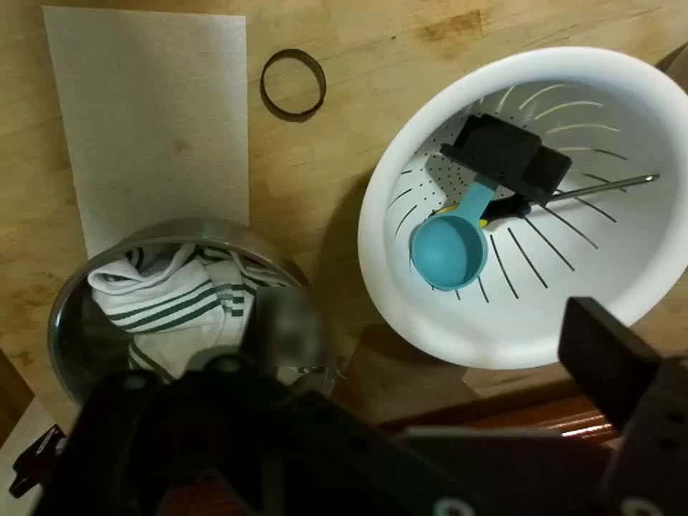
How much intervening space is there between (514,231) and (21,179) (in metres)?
0.512

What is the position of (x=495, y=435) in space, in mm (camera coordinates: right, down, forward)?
(28, 33, 98)

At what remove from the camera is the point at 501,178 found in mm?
448

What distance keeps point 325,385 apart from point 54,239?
338mm

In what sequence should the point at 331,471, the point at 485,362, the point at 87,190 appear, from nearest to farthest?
the point at 331,471, the point at 485,362, the point at 87,190

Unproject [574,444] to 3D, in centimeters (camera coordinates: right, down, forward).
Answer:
(4.1, 3.4, 9.7)

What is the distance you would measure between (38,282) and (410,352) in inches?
17.55

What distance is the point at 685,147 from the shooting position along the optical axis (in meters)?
0.387

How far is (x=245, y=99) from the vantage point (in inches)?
19.73

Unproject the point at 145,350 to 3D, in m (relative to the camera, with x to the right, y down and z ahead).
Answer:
(-0.199, 0.092, 0.518)

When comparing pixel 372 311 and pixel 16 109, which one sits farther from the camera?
pixel 372 311

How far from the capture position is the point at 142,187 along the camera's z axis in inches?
21.17

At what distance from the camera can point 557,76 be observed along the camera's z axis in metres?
0.355

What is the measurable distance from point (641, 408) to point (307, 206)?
1.561ft

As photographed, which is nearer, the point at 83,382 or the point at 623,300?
the point at 623,300

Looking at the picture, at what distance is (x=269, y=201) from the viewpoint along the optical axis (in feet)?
1.807

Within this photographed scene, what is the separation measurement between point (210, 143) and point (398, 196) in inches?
7.65

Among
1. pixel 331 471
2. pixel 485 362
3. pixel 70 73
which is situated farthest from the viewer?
pixel 70 73

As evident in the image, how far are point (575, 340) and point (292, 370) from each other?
38.2cm

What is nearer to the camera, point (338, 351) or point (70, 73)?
point (70, 73)

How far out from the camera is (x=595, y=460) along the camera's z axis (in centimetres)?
9.2

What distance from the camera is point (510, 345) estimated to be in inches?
18.12

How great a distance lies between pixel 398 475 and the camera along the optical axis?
7.5 cm
